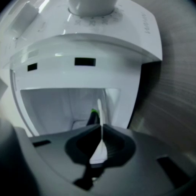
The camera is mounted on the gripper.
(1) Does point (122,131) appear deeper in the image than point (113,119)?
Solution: No
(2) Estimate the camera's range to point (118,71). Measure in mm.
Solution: 67 mm
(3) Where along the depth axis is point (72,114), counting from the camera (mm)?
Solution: 368 mm
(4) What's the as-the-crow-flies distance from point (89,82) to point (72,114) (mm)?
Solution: 363 mm
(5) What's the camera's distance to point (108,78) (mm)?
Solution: 69 mm
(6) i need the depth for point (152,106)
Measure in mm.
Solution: 69 mm
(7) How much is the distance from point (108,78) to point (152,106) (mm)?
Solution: 81 mm
